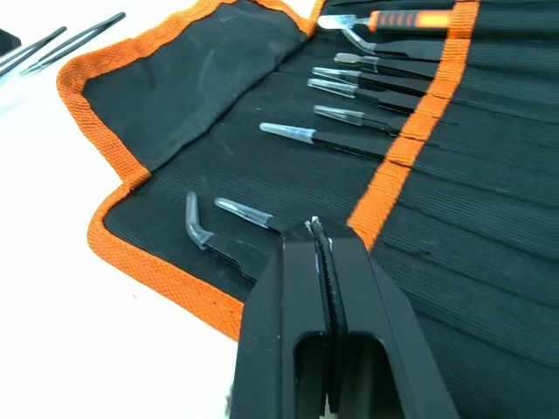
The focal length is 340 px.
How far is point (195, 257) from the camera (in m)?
0.111
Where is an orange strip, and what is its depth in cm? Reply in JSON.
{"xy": [371, 213], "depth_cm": 10.9}
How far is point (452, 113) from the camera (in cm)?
13.3
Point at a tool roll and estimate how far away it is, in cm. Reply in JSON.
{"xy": [451, 209], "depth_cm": 10.5}
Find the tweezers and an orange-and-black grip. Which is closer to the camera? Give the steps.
Tweezers: at (84, 37), depth ≈ 26.9 cm
Orange-and-black grip: at (406, 21), depth ≈ 16.6 cm
Compare the depths: 16.6 < 26.9
Answer: orange-and-black grip
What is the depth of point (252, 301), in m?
0.068
